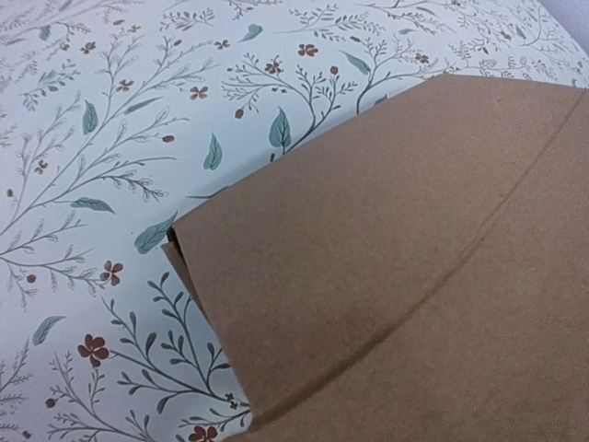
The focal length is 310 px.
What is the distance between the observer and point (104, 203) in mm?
170

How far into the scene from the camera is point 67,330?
142 mm

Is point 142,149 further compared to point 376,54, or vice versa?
point 376,54

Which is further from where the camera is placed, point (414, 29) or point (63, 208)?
point (414, 29)

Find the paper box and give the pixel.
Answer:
(405,259)

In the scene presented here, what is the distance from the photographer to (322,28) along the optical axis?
23.9 cm

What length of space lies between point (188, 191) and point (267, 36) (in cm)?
14.9

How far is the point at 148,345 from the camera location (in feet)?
0.48

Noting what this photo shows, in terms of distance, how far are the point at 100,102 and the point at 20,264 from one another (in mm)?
129

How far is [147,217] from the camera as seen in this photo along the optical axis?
6.69 inches

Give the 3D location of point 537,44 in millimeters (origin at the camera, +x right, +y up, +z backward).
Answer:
(338, 236, -295)

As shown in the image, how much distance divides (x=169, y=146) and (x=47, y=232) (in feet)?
0.33

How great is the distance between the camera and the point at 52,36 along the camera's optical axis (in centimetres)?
22.1

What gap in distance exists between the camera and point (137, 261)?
0.16 metres

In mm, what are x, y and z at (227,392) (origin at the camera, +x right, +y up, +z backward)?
(-33, -91, -142)

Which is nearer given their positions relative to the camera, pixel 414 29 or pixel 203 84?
pixel 203 84

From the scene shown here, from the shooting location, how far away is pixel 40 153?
0.582 feet

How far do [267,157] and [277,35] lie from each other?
12.0 centimetres
